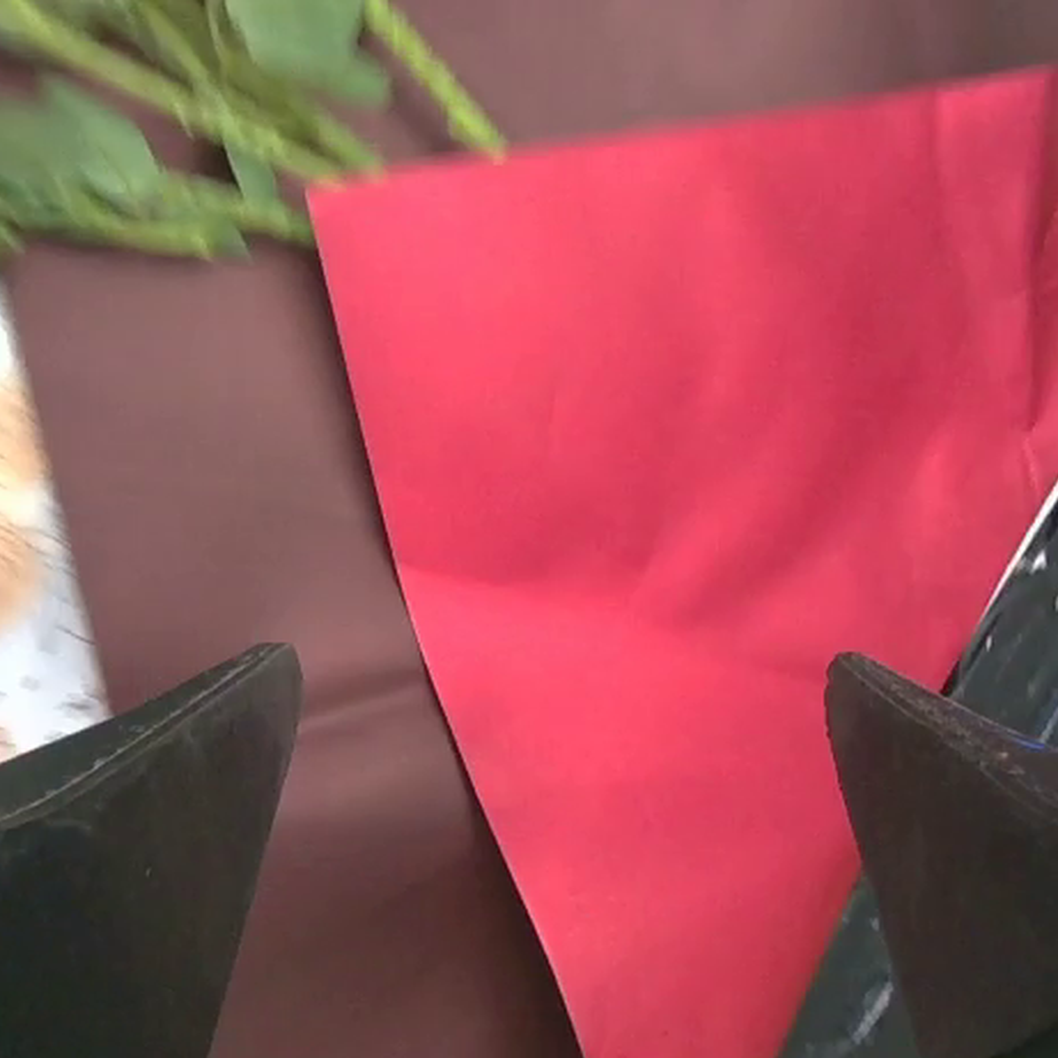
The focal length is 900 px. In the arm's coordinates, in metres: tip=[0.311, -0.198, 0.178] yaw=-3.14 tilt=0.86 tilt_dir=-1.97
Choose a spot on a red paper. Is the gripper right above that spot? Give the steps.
Red paper: pixel (726, 402)
Spot straight below the gripper: (359, 566)
Gap right in the picture ~ 0.132 m
Gap up in the picture ~ 0.057 m
Picture right, in the arm's axes = (cos(yaw), sin(yaw)) = (cos(-3.14), sin(-3.14)) = (-1.000, -0.002)
Picture up, in the arm's axes = (-sin(yaw), cos(yaw)) = (0.002, -1.000)
Move = gap right * picture right + gap up * picture up = 0.132 * (-1.000, -0.002) + 0.057 * (0.002, -1.000) = (-0.132, -0.057) m
Target = tip + move = (0.311, -0.198) + (-0.132, -0.057) = (0.179, -0.255) m
Length of the move = sqrt((-0.132)**2 + (-0.057)**2) = 0.144 m
Lined up (within 0.02 m)? 0.144 >= 0.02, so no
